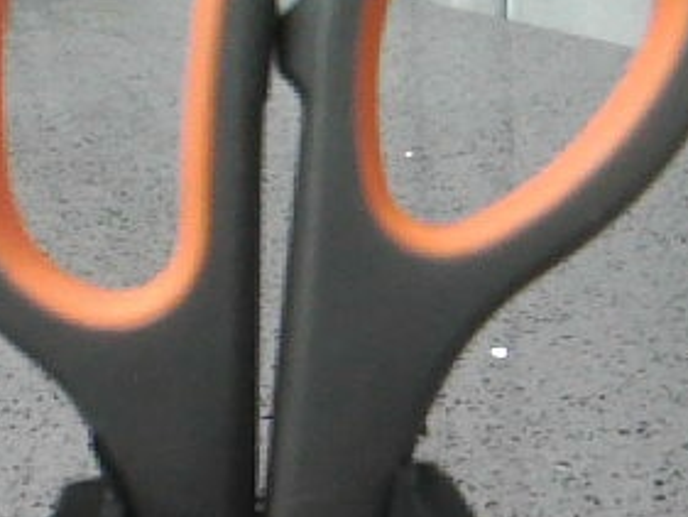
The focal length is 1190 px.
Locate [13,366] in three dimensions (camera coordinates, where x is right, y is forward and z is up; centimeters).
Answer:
(-10.4, 37.4, -3.4)

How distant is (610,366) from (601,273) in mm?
53

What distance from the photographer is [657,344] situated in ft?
1.15

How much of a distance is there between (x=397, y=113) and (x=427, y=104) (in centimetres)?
1.4

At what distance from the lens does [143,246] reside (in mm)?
439

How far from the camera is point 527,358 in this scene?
1.145 ft

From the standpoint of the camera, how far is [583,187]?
0.10 metres

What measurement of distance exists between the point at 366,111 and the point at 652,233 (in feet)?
1.06

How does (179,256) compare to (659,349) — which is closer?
(179,256)

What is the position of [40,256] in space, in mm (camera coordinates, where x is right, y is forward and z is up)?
(-26, 102, 0)

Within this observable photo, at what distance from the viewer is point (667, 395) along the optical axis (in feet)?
1.08

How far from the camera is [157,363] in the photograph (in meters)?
0.10

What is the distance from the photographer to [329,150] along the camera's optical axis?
0.10m

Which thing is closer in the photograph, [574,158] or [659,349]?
[574,158]

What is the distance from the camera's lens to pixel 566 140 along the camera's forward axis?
0.48 meters

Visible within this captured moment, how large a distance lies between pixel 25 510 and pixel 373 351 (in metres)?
0.23

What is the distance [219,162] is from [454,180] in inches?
14.40

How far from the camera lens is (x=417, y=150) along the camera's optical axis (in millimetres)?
490

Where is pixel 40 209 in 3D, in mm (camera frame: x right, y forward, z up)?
(-123, 477, 20)

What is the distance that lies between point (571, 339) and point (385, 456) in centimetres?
25.8
